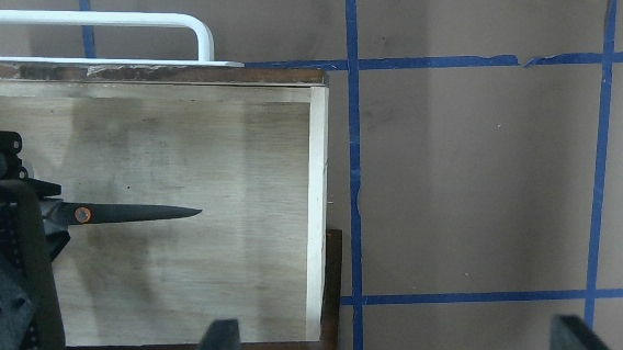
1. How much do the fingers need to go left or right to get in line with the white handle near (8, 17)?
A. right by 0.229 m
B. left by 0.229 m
B
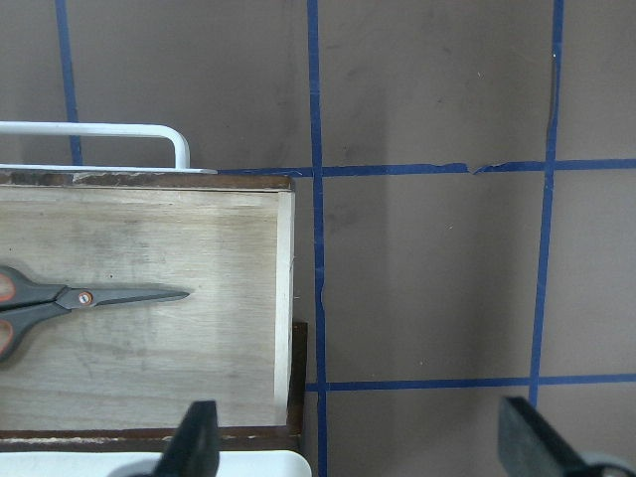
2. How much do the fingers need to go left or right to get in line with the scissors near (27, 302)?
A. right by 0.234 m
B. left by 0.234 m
B
